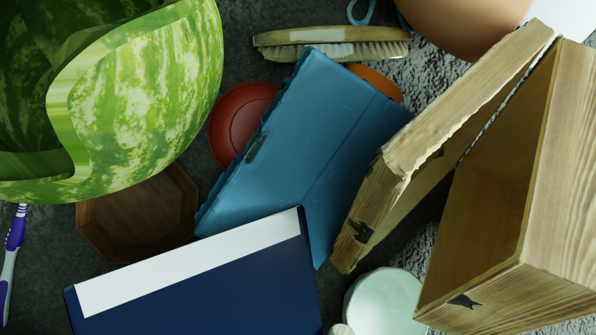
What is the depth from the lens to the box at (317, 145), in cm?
55.1
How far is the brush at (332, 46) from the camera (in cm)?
60.2
